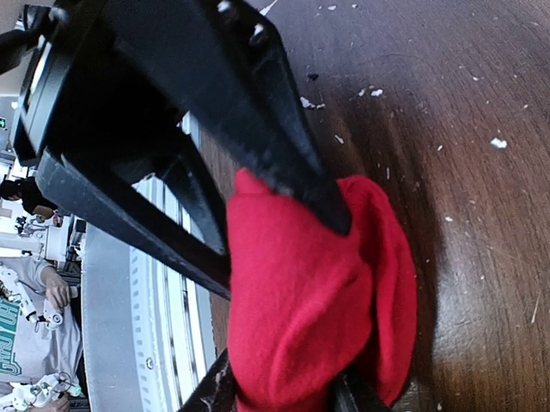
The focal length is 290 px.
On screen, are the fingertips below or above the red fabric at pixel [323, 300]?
Below.
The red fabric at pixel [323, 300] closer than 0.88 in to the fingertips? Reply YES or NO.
NO.
